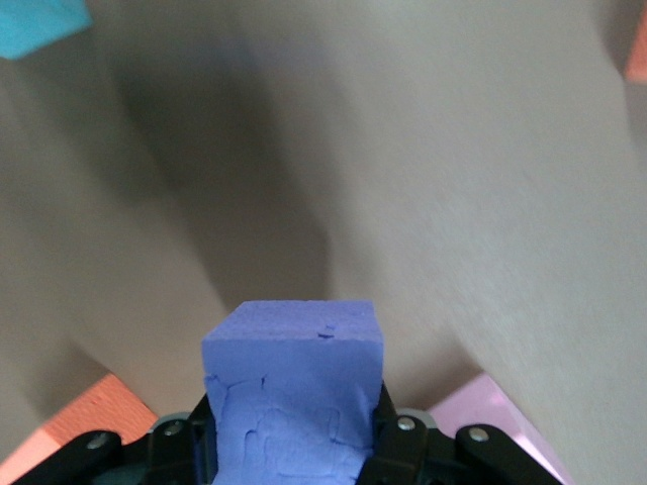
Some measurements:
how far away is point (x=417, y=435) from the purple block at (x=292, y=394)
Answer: Approx. 3.8 cm.
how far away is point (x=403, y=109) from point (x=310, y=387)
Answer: Approx. 16.0 cm.
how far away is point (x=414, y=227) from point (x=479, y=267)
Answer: Approx. 4.4 cm.
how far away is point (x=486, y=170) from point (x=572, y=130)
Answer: Approx. 4.8 cm.
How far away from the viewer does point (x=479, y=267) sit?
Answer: Approx. 22.5 cm.
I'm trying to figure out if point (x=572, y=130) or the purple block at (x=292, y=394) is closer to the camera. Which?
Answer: The purple block at (x=292, y=394).
